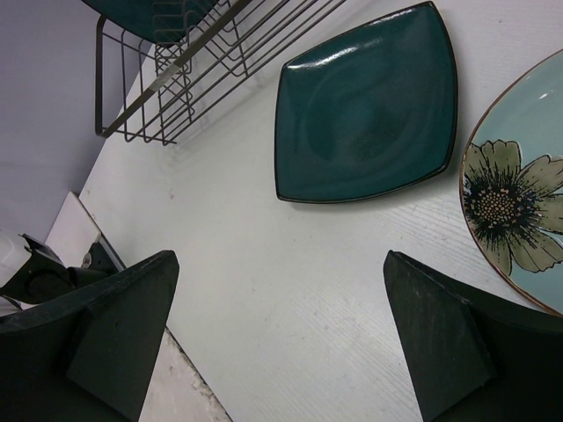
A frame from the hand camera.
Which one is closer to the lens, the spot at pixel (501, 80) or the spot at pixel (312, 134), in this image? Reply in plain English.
Of the spot at pixel (501, 80) and the spot at pixel (312, 134), the camera is closer to the spot at pixel (501, 80).
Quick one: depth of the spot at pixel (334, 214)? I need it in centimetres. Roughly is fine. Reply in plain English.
Judging by eye, the spot at pixel (334, 214) is 34 centimeters from the camera.
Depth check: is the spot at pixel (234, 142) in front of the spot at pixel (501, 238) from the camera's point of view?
no
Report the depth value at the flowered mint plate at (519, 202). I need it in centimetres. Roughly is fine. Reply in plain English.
The flowered mint plate at (519, 202) is at a depth of 25 centimeters.
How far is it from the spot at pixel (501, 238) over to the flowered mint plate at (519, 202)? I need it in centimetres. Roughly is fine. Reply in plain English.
The Euclidean distance from the spot at pixel (501, 238) to the flowered mint plate at (519, 202) measures 3 centimeters.
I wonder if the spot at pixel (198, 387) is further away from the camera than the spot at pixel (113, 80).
no
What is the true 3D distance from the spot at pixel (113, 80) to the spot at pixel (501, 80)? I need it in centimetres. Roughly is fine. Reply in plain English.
The Euclidean distance from the spot at pixel (113, 80) to the spot at pixel (501, 80) measures 66 centimeters.
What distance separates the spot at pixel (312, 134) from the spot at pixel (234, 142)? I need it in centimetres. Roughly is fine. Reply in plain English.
Between the spot at pixel (312, 134) and the spot at pixel (234, 142), the distance is 13 centimeters.
